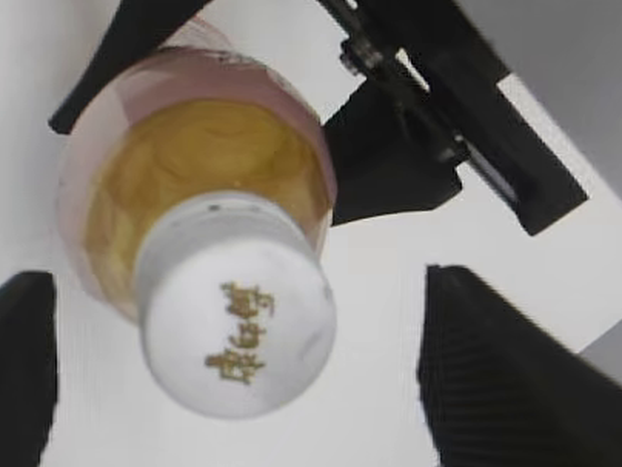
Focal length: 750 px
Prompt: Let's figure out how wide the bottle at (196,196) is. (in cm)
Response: 5.8 centimetres

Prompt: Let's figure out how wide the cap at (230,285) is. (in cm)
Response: 3.0 centimetres

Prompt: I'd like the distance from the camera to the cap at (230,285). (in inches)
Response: 4.5 inches

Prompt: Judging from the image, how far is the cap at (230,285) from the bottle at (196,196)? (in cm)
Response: 2.6 centimetres

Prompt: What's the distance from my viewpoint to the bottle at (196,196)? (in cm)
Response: 13.7 centimetres

